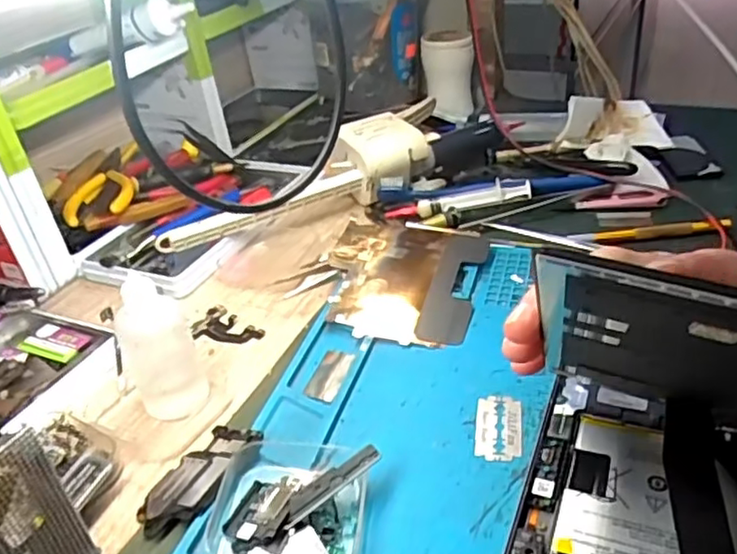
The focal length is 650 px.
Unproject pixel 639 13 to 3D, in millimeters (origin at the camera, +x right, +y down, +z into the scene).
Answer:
(837, -813, 1960)

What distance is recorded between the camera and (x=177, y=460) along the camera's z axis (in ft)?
1.082

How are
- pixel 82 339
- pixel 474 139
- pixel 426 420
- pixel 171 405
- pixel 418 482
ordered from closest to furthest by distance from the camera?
pixel 418 482 < pixel 426 420 < pixel 171 405 < pixel 82 339 < pixel 474 139

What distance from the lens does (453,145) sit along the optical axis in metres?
0.554

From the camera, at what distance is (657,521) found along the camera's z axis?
0.844 feet

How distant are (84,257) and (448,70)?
390 mm

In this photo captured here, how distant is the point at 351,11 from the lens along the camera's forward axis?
24.58 inches

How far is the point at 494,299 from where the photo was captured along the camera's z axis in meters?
0.405

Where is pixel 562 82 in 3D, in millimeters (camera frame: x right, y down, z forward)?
(383, -382, 1256)

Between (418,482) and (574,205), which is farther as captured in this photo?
(574,205)

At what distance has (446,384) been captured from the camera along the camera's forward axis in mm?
349

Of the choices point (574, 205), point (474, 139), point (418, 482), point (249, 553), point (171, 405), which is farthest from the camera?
point (474, 139)

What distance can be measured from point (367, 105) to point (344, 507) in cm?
47.4

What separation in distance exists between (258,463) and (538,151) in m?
0.384

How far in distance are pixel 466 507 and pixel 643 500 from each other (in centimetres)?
7.5

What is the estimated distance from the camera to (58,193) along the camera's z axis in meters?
0.553

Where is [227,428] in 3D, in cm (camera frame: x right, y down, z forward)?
(-7.2, 7.9, 34.1)

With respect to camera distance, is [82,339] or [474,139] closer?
[82,339]

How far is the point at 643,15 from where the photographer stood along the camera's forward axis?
2026 millimetres

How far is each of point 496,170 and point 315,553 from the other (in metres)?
0.384

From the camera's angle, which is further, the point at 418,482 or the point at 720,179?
the point at 720,179

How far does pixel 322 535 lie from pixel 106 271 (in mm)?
284

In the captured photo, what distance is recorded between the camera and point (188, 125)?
0.608 meters
